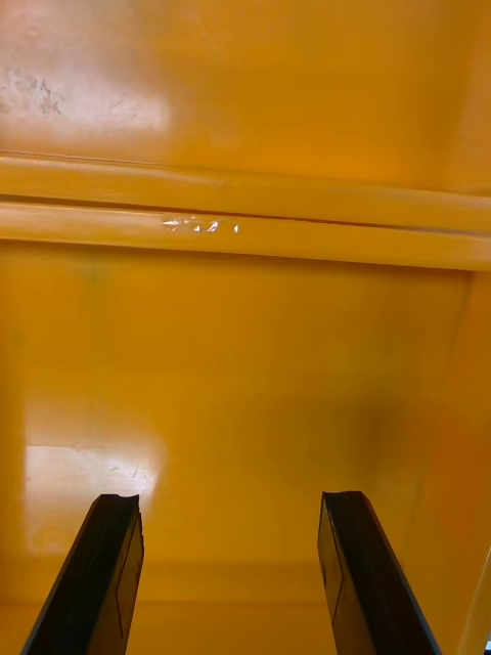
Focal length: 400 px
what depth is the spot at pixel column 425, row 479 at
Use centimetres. About 27.6 cm
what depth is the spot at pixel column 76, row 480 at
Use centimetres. About 26.6 cm
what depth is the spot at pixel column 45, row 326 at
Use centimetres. About 23.6 cm
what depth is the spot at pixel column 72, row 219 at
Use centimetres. About 16.0 cm
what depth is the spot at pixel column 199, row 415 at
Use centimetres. About 25.6 cm
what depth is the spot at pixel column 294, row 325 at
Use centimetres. About 24.3 cm
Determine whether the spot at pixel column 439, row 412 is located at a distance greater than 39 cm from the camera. No
